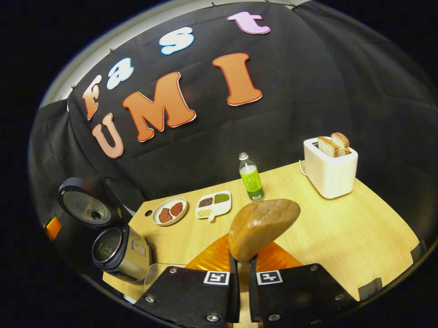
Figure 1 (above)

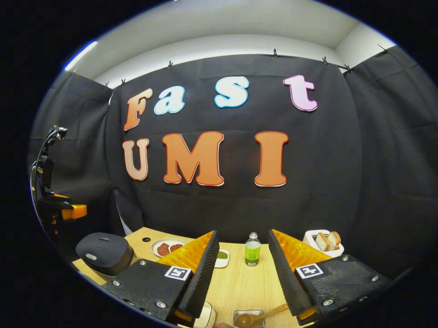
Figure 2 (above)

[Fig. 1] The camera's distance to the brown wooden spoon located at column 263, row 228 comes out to 7.2 cm.
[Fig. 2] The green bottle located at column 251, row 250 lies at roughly 46.3 cm from the camera.
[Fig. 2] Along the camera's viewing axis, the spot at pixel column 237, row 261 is 53.7 cm out.
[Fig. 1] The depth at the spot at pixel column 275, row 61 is 48.0 cm.
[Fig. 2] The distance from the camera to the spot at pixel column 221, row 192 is 75.7 cm.
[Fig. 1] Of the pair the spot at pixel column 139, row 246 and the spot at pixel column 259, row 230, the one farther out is the spot at pixel column 139, row 246.
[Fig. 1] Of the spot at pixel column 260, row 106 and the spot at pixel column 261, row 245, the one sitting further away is the spot at pixel column 260, row 106.
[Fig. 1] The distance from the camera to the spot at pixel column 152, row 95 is 61.8 cm.
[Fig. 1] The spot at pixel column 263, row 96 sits 57.1 cm from the camera.
